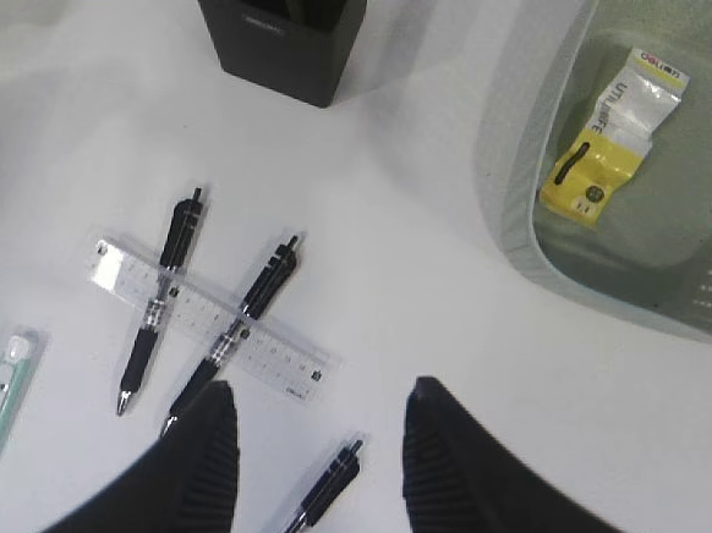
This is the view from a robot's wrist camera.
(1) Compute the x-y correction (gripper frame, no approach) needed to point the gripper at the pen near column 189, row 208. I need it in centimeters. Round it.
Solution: It's 7 centimeters to the left and 4 centimeters down in the gripper's frame.
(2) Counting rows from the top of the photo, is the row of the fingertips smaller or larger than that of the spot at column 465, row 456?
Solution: The row number is smaller for the fingertips.
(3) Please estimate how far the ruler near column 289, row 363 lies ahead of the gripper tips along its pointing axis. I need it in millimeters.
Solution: 204 millimeters.
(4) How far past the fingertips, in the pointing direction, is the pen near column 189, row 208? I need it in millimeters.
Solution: 254 millimeters.
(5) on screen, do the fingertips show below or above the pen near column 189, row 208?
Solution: The fingertips appear below the pen near column 189, row 208 in the image.
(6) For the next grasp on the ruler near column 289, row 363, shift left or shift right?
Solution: Left.
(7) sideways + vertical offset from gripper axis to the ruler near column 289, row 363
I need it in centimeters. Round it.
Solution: 1 centimeter to the left, 13 centimeters down.
